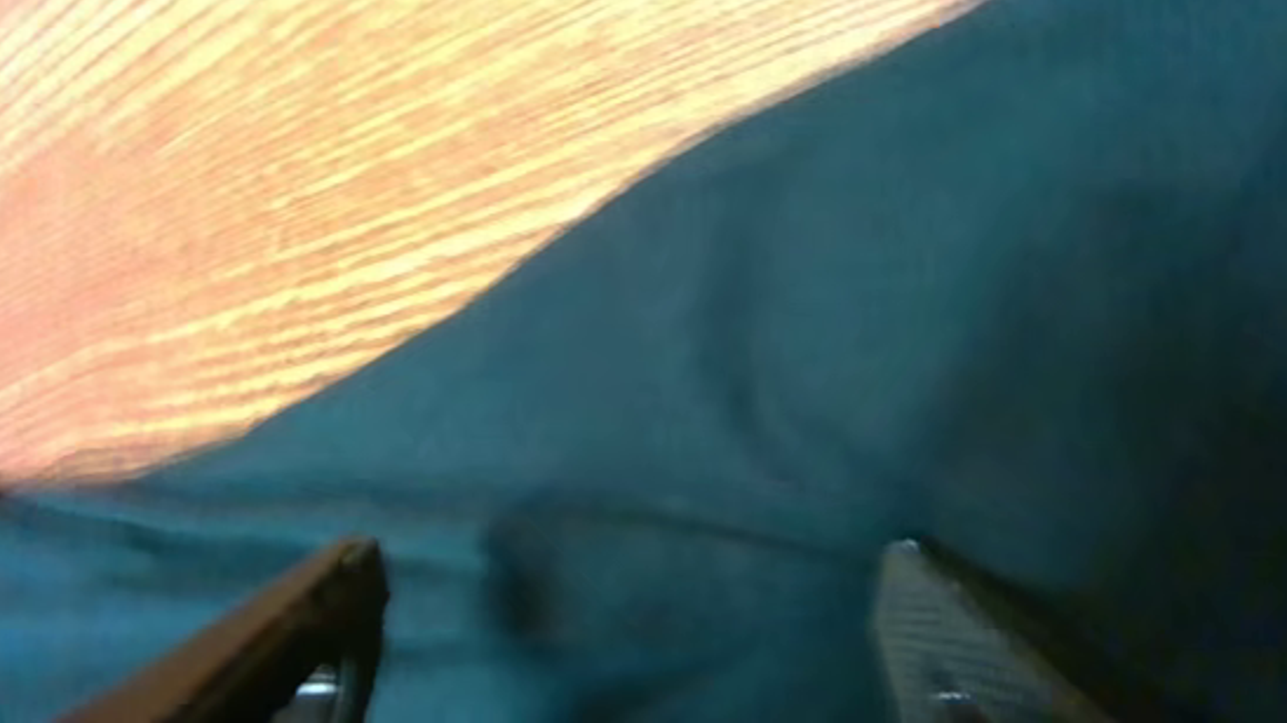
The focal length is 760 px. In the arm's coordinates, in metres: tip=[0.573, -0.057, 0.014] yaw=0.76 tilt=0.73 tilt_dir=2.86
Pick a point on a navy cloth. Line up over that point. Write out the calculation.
Navy cloth: pixel (980, 311)
Going straight down, the gripper lands at: (678, 558)
Error right in the image: about 0.042 m
Error up in the image: about 0.033 m
Image right, in the arm's axes = (cos(yaw), sin(yaw)) = (cos(0.76), sin(0.76)) = (0.725, 0.689)
Image up, in the arm's axes = (-sin(yaw), cos(yaw)) = (-0.689, 0.725)
Move = error right * image right + error up * image up = 0.042 * (0.725, 0.689) + 0.033 * (-0.689, 0.725) = (0.008, 0.053) m
Target = tip + move = (0.573, -0.057) + (0.008, 0.053) = (0.581, -0.004) m
Length of the move = sqrt(0.008^2 + 0.053^2) = 0.054 m
Lined up before moving (within 0.02 m)? 0.054 >= 0.02, so no
